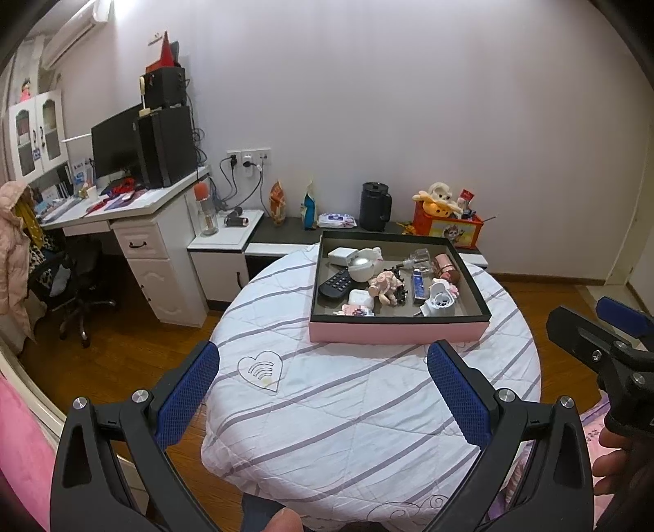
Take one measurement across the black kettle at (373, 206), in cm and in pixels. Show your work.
Physical size ≈ 15.3 cm
Edge pixels: (360, 205), (391, 208)
Size in pixels = sqrt((391 - 360)^2 + (208 - 205)^2) = 31 px
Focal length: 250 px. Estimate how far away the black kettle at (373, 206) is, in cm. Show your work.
Depth = focal length * physical size / size in pixels = 250 * 15.3 / 31 = 123.4 cm
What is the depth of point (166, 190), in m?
0.918
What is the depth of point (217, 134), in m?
1.122
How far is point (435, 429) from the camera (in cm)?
24.2
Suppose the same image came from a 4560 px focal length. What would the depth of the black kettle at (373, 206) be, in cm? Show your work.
Depth = focal length * physical size / size in pixels = 4560 * 15.3 / 31 = 2250.6 cm
